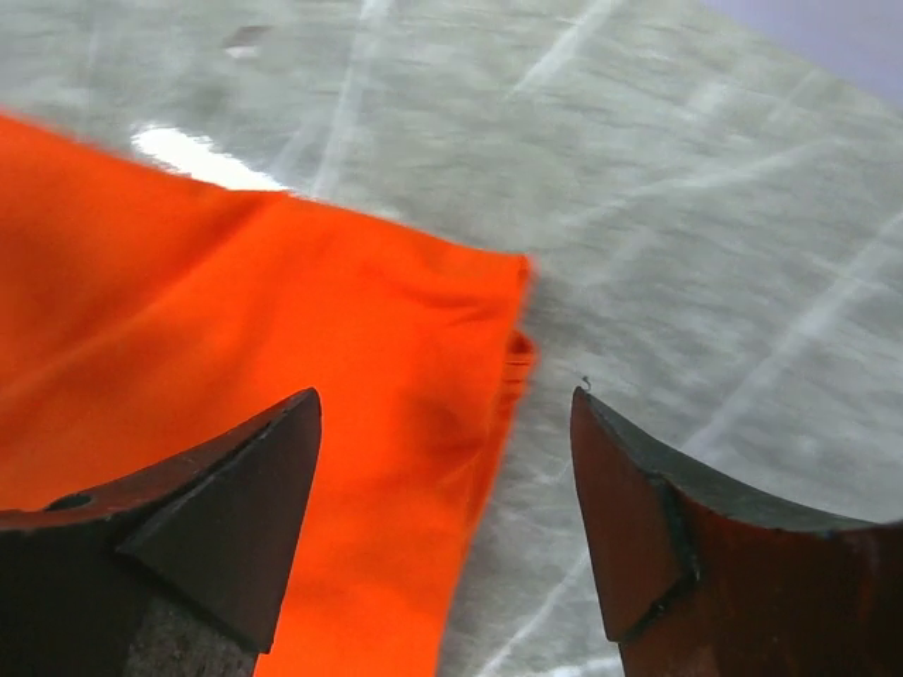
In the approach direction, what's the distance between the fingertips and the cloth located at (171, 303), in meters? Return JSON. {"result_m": 0.055}
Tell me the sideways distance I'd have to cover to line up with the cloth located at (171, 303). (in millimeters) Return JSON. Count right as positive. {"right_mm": -101}
